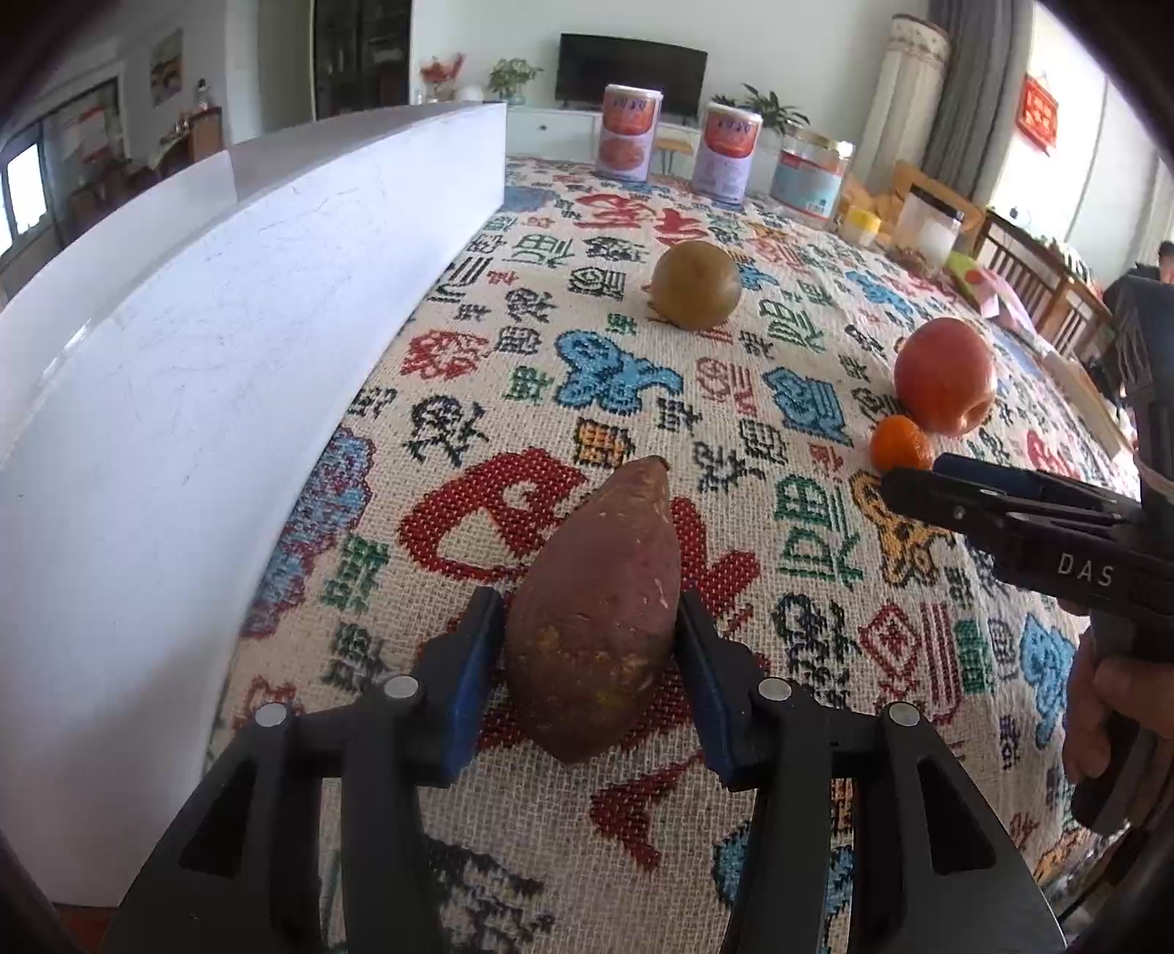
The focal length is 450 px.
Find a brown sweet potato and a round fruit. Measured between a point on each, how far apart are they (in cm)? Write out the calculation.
Brown sweet potato: pixel (599, 610), depth ≈ 9.4 cm
Round fruit: pixel (695, 285), depth ≈ 20.4 cm
Gap in the image plane ≈ 13.6 cm
Depth gap = 20.4 - 9.4 = 11.0 cm
Total distance = √(gap in the image plane² + depth gap²) = √(13.6² + 11.0²) = 17.5 cm
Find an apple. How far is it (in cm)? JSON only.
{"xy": [945, 376], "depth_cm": 17.2}
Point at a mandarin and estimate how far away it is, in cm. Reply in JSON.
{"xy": [901, 442], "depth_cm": 16.2}
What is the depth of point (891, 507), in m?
0.145
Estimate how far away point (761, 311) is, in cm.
25.9
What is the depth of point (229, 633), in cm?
10.1
